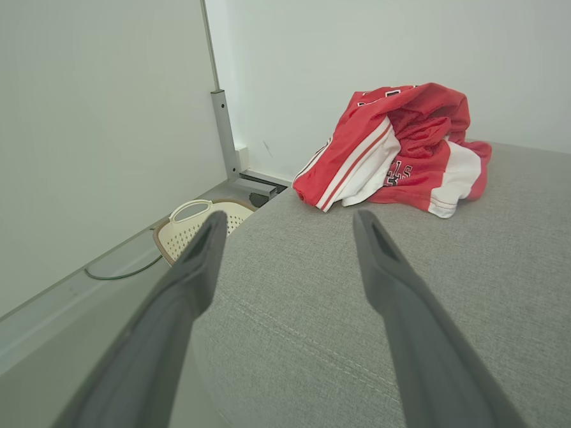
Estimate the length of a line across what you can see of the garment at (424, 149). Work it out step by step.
Actual span ≈ 22.6 cm
Opposite edges: (326, 144), (491, 154)
Span in the image = √((491 − 326)² + (154 − 144)²) = 165 px
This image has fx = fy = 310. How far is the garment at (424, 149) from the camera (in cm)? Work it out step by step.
Depth = focal length × actual span ÷ span in the image = 310 × 22.6 ÷ 165 = 42.5 cm
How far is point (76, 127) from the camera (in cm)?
65.6
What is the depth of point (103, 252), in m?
0.778
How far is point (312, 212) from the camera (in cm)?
38.9
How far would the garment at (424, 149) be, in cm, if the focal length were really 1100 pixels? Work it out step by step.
Depth = focal length × actual span ÷ span in the image = 1100 × 22.6 ÷ 165 = 150.7 cm
